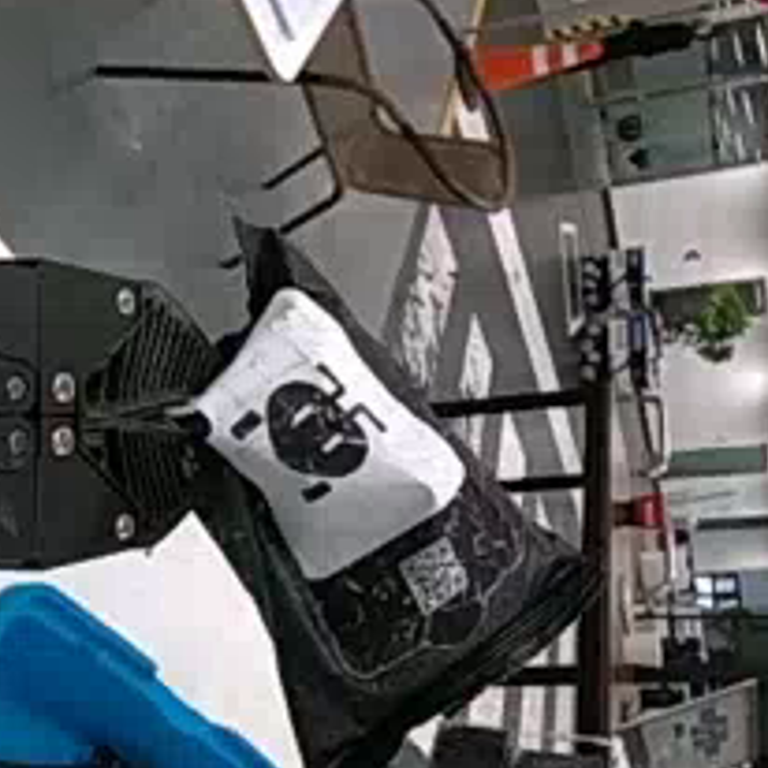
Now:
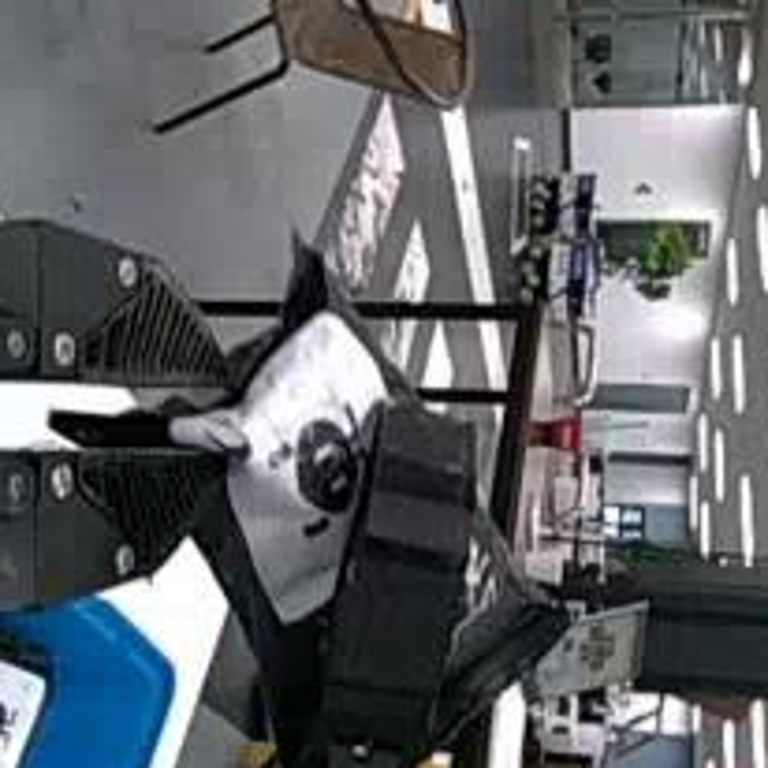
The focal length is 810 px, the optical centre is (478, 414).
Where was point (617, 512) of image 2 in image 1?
[709, 582]
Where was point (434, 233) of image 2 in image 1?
[492, 326]
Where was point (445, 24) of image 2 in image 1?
[482, 133]
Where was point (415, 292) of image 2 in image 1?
[480, 385]
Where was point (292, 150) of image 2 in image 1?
[350, 266]
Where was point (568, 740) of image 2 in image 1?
out of view
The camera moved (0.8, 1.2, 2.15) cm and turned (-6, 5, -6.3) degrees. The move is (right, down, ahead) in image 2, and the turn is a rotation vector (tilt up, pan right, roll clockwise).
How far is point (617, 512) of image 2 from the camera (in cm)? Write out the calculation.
In image 1: (709, 582)
Lens distortion: small
Corrected for the turn = (709, 582) rotated by (6, -5, 6.3) degrees = (617, 512)
Shift in x = 617 − 617 = 0 px, too small to triangulate
Depth ≈ 888.9 cm
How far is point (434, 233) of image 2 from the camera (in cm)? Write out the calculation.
In image 1: (492, 326)
Lens distortion: small
Corrected for the turn = (492, 326) rotated by (6, -5, 6.3) degrees = (435, 237)
Shift in y = 237 − 233 = 4 px, too small to triangulate
Depth ≈ 463.2 cm
